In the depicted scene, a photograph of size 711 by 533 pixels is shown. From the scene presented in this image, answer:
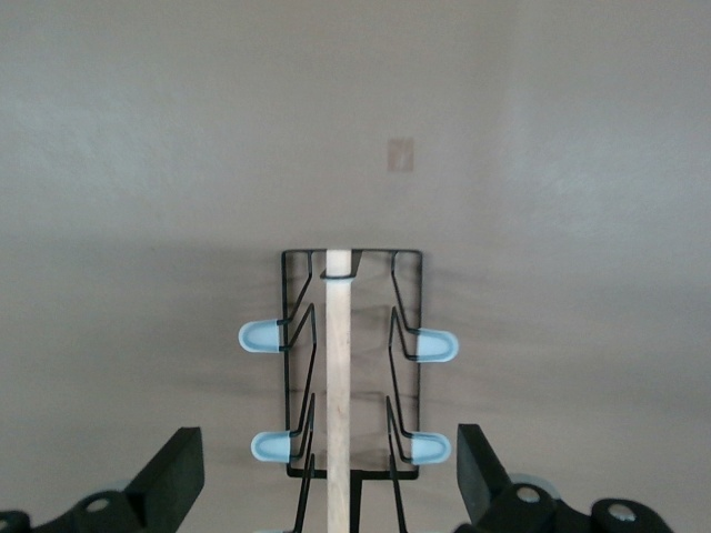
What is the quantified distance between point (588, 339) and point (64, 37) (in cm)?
56.0

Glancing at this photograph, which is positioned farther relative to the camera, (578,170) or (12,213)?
(12,213)

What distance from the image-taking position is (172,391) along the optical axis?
1.419 feet

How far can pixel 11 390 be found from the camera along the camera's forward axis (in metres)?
0.438

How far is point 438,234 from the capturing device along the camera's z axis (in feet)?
1.313

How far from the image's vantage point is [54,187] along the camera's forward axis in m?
0.408

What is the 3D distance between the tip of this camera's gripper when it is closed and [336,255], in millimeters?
96

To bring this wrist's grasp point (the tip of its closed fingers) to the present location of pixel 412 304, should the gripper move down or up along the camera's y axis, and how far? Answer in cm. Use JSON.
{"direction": "up", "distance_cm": 3.0}

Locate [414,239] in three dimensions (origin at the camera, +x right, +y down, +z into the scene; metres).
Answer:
(0.052, -0.030, 0.402)

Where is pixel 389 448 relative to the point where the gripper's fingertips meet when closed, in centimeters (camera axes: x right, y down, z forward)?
(4.1, 11.6, 26.9)

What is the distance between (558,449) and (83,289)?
1.627 ft

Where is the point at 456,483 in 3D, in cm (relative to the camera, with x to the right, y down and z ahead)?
(9.9, 21.6, 43.5)

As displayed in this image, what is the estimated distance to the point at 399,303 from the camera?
0.409 metres

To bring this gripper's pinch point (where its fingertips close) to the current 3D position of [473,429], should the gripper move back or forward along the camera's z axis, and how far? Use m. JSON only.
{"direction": "back", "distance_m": 0.023}

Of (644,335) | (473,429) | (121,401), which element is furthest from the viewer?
(121,401)

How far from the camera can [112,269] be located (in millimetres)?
417

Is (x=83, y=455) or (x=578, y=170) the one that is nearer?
(x=578, y=170)

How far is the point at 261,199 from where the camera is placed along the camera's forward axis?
0.402 meters

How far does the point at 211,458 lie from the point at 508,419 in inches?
11.94

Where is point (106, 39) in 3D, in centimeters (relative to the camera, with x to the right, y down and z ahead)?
(-22.9, -21.0, 38.7)

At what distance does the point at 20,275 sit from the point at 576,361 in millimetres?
549

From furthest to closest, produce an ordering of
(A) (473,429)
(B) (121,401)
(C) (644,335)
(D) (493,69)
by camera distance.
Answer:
(B) (121,401)
(C) (644,335)
(D) (493,69)
(A) (473,429)

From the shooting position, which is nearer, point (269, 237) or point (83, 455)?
point (269, 237)

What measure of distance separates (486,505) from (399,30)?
1.246ft

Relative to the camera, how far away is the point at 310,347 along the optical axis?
42.1cm

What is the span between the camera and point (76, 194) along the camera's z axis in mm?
408

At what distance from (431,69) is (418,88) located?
2.0cm
